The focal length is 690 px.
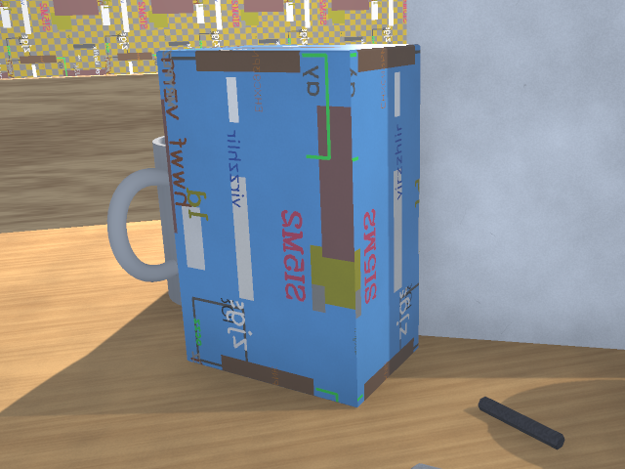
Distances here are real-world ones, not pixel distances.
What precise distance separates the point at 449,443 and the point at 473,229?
113 millimetres

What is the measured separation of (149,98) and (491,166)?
59.4 cm

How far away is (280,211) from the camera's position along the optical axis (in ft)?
0.948

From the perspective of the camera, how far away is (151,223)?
1.952 feet

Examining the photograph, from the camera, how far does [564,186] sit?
0.320 meters

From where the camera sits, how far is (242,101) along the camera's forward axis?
284mm

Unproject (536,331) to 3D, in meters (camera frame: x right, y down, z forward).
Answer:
(0.114, 0.049, 0.344)

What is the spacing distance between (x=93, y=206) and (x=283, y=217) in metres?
0.624

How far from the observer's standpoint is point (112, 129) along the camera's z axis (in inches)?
32.94

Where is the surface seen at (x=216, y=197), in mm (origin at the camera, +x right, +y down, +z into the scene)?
(-42, -16, 306)

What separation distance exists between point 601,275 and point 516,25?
125 millimetres

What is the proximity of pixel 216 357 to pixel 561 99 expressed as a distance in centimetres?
20.1

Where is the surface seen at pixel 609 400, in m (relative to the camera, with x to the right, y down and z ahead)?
(0.129, 0.072, 0.291)

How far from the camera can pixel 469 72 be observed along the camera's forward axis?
0.317 m

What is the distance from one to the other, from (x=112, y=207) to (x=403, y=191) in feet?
0.535

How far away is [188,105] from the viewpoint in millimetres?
300

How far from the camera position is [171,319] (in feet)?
1.299

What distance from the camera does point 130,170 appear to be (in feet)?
2.801
